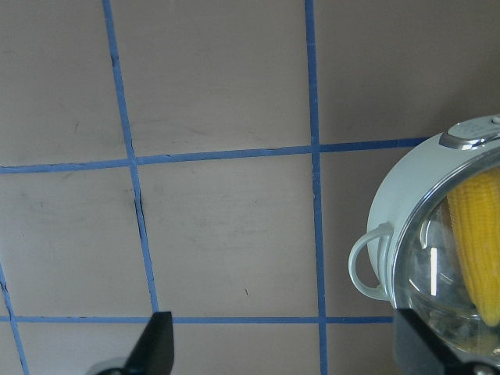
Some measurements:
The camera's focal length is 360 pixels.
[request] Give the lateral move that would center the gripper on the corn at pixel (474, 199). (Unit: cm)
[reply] To line the gripper up with the corn at pixel (474, 199), it needs to move 20.3 cm to the right.
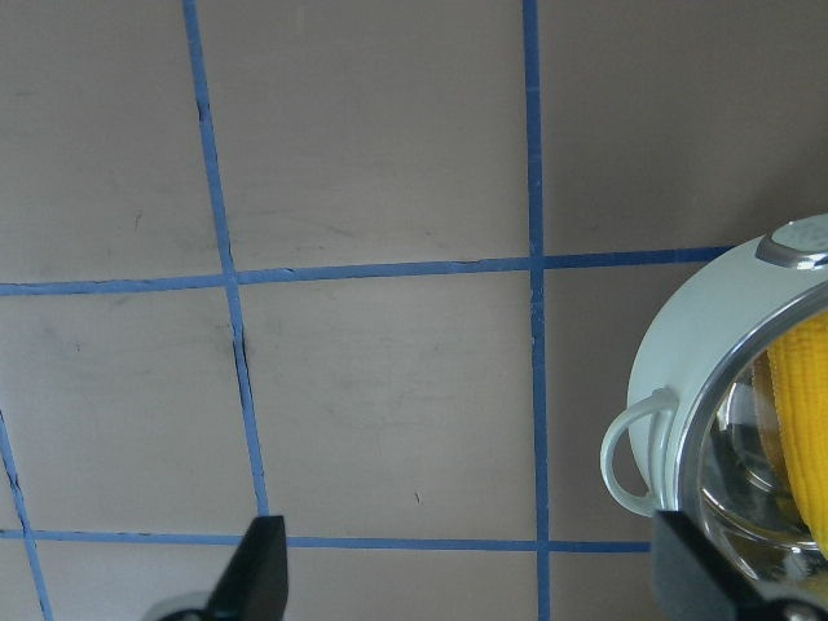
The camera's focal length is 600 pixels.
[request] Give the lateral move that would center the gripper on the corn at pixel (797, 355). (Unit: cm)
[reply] To line the gripper up with the corn at pixel (797, 355), it needs to move 20.7 cm to the right.
